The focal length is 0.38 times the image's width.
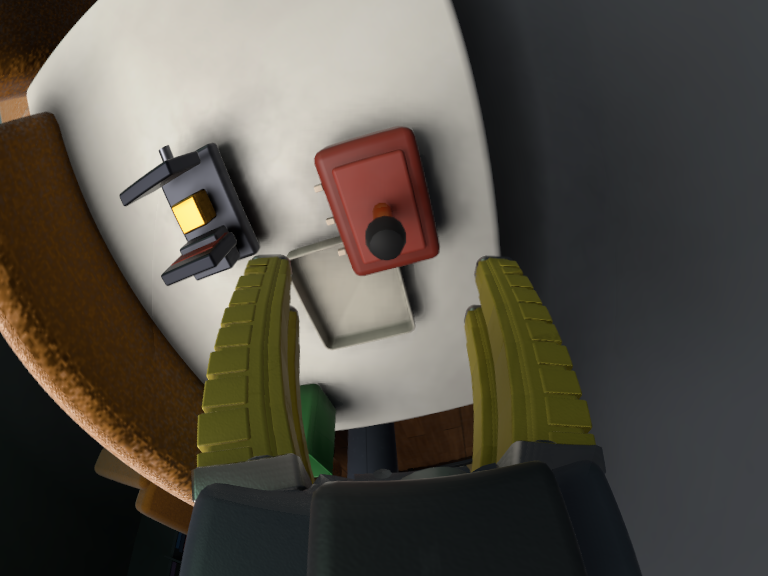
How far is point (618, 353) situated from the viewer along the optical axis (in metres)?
0.312

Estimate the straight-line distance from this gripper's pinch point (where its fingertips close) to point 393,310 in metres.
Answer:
0.227

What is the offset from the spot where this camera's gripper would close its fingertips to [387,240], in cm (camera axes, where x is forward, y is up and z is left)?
(3.6, 3.4, -0.2)

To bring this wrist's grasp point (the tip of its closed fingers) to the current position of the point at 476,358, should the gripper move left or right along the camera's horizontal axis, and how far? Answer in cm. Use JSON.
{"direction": "right", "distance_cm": 4.1}

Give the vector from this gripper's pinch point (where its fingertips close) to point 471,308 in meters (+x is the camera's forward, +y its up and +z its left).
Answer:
(0.007, -0.007, -0.047)

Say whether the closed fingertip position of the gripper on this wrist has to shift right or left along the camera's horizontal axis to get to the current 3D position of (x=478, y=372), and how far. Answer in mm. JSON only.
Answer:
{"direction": "right", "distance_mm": 40}

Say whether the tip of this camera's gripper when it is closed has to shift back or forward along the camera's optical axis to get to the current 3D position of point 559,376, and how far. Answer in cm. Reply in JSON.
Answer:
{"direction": "back", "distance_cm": 7.4}

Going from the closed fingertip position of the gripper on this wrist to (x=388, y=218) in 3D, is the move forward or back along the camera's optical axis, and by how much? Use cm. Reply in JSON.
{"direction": "forward", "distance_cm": 4.4}

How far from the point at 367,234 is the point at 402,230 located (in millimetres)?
23

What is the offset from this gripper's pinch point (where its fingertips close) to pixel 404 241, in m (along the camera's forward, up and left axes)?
(0.043, 0.034, -0.013)

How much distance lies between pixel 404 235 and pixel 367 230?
0.081ft

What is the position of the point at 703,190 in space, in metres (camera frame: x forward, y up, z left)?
(0.129, 0.080, -0.262)

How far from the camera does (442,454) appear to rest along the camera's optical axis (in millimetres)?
2118

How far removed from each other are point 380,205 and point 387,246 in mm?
67

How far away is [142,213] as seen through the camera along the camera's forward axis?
28.3 cm

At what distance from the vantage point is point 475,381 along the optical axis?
119mm

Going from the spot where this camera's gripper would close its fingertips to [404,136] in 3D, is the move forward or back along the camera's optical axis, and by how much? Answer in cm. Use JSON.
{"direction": "forward", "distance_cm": 7.3}

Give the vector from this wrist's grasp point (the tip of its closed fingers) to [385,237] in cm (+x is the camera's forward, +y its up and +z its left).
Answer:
(3.6, 3.5, -0.1)

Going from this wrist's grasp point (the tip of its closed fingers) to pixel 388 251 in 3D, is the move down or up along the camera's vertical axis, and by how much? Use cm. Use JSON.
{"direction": "up", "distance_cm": 2.7}

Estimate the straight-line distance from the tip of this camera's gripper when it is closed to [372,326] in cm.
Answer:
24.2
